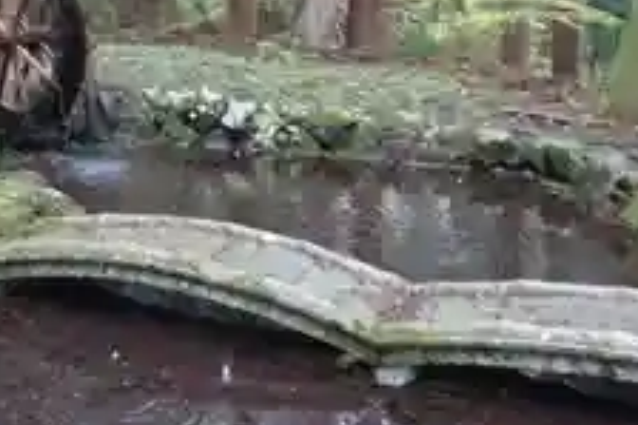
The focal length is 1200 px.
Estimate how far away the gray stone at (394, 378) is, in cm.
541.0
